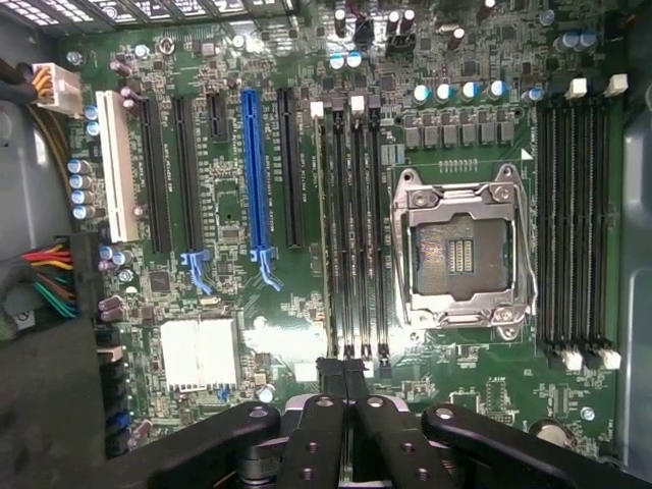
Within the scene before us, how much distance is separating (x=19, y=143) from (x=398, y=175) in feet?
0.693

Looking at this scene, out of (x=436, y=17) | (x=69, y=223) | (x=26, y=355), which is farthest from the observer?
(x=69, y=223)

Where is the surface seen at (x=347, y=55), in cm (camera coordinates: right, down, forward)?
(1.3, -10.8, 22.2)

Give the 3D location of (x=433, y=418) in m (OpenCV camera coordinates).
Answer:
(0.027, 0.042, 0.098)

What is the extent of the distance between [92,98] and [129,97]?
0.031 meters

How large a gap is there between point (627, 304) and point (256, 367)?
22.2cm

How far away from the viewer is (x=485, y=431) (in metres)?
0.092

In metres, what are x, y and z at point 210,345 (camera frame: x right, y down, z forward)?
(-0.069, 0.058, 0.242)

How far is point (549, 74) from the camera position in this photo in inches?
8.73

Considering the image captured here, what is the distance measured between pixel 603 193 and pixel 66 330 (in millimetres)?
304

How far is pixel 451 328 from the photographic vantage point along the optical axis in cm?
24.0

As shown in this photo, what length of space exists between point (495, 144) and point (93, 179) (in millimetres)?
241

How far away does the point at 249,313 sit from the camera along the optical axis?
0.248 m

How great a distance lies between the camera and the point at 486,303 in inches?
9.14

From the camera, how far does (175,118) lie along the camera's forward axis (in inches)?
9.05

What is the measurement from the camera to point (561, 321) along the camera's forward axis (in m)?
0.231

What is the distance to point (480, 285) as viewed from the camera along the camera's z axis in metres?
0.234

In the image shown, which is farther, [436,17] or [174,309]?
[174,309]

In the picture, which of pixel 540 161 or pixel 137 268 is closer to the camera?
pixel 540 161

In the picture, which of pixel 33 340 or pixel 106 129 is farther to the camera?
pixel 106 129

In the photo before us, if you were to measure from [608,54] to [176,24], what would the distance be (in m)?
0.244

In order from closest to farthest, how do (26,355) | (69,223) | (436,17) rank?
1. (26,355)
2. (436,17)
3. (69,223)

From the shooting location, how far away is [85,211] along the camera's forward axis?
239 millimetres
